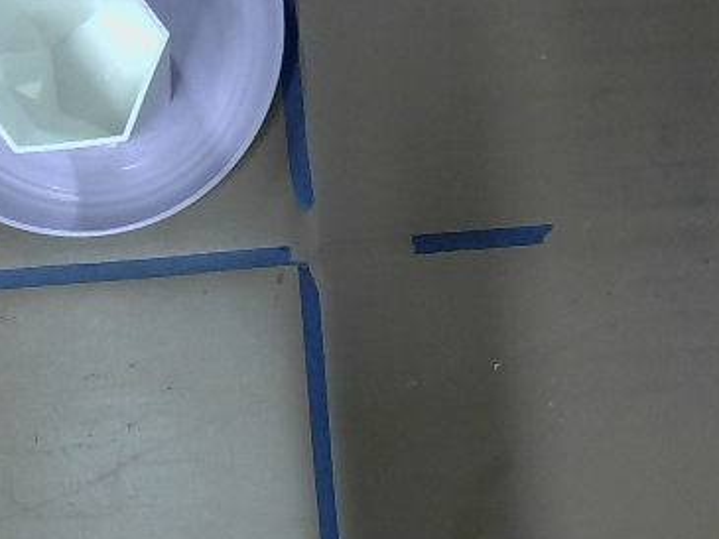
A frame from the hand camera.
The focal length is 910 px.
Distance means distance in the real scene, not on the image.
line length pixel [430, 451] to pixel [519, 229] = 12.9 cm
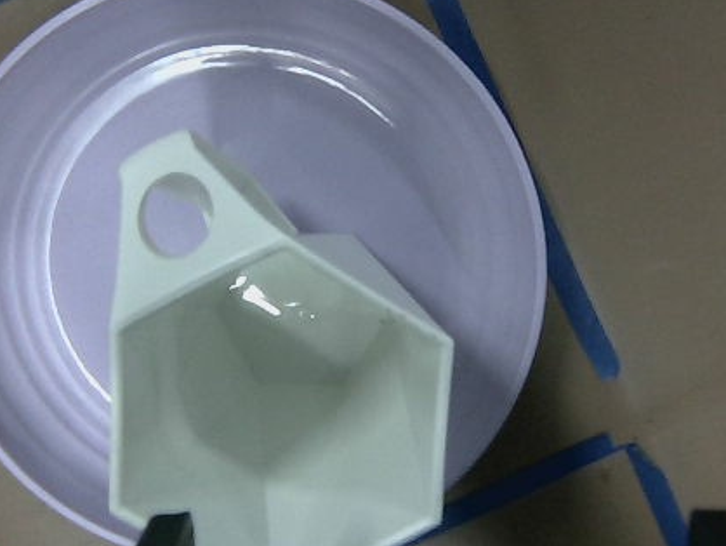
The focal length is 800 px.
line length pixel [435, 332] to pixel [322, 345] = 11.0 cm
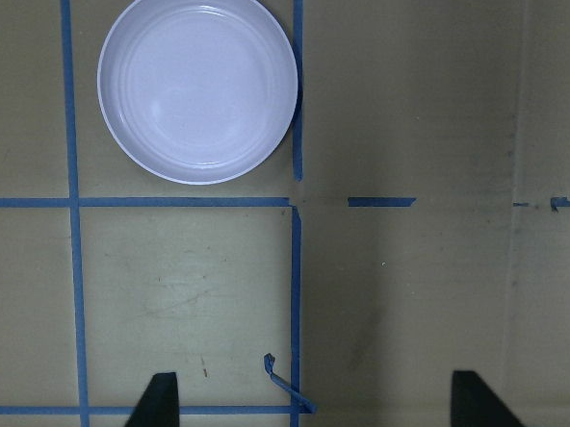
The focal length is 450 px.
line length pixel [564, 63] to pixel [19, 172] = 59.5 cm
